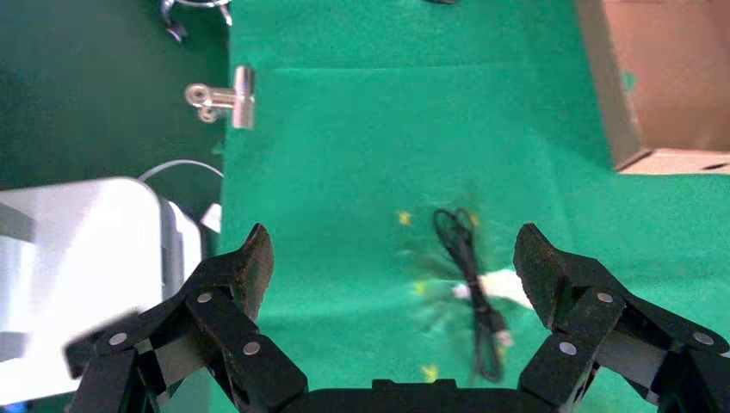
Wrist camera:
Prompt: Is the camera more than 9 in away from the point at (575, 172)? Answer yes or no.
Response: yes

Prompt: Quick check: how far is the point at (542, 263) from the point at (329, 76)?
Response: 345 mm

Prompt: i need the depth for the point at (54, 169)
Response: 359 mm

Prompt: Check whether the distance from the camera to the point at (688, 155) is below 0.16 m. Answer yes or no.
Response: no

